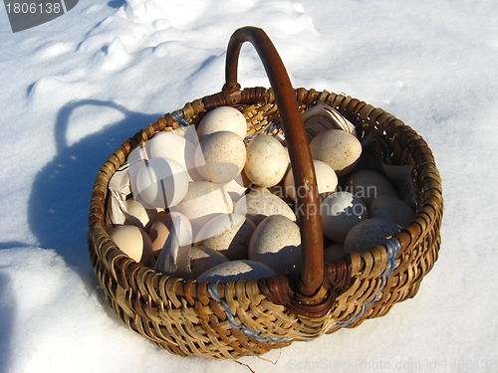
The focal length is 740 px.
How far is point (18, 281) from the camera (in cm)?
68.0
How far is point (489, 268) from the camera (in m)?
0.714
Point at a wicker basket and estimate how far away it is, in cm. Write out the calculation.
Pixel: (276, 295)
Edge pixels: (121, 316), (431, 155)
Size in pixels = √((431 - 121)² + (316 - 155)²) = 349 px
Physical size ≈ 28.4 cm
Distance = focal length × physical size / size in pixels = 740 × 28.4 / 349 = 60.2 cm
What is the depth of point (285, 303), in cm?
56.3
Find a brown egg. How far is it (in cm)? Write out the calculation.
Pixel: (132, 243)
Edge pixels: (114, 228), (150, 257)
Size in pixels = √((150 - 114)² + (257 - 228)²) = 46 px
Physical size ≈ 4.3 cm
Distance = focal length × physical size / size in pixels = 740 × 4.3 / 46 = 69.2 cm
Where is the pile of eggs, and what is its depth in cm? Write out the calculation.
Pixel: (246, 202)
Edge pixels: (109, 232), (407, 205)
Size in pixels = √((407 - 109)² + (232 - 205)²) = 299 px
Physical size ≈ 29.6 cm
Distance = focal length × physical size / size in pixels = 740 × 29.6 / 299 = 73.3 cm
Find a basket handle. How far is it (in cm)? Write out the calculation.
Pixel: (295, 152)
Edge pixels: (253, 27), (321, 299)
Size in pixels = √((321 - 253)² + (299 - 27)²) = 280 px
Physical size ≈ 20.4 cm
Distance = focal length × physical size / size in pixels = 740 × 20.4 / 280 = 53.9 cm
